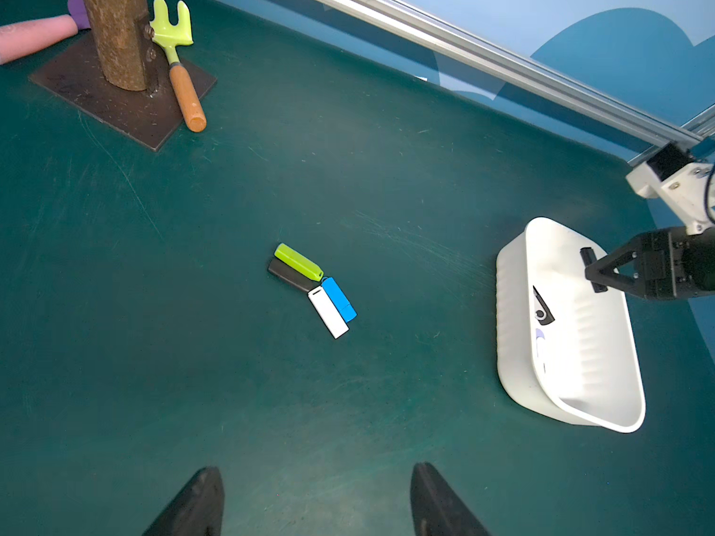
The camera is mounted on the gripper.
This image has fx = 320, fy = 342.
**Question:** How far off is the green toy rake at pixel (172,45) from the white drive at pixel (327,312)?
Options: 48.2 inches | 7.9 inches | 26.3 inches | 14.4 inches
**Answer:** 14.4 inches

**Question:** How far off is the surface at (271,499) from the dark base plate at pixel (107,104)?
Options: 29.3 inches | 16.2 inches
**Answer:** 16.2 inches

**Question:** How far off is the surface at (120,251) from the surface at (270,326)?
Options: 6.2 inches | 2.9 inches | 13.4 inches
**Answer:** 6.2 inches

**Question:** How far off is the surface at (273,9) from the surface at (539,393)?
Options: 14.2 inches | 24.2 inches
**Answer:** 24.2 inches

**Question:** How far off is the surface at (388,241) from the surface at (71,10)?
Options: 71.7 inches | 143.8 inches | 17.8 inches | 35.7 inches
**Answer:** 17.8 inches

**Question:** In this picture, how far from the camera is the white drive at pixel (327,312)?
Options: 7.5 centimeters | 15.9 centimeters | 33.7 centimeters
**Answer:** 33.7 centimeters

